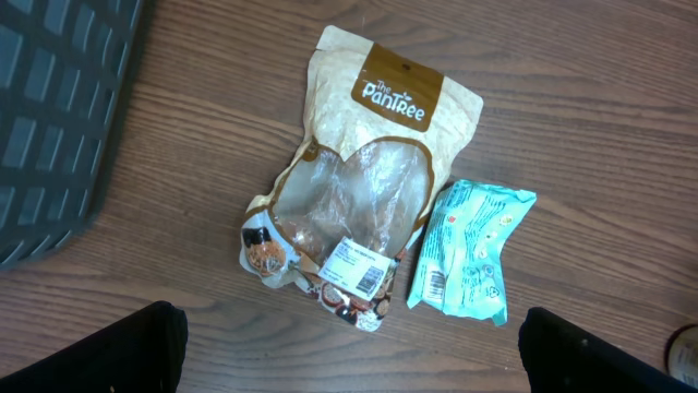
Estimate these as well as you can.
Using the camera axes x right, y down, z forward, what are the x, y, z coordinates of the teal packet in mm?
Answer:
[100, 44, 291]
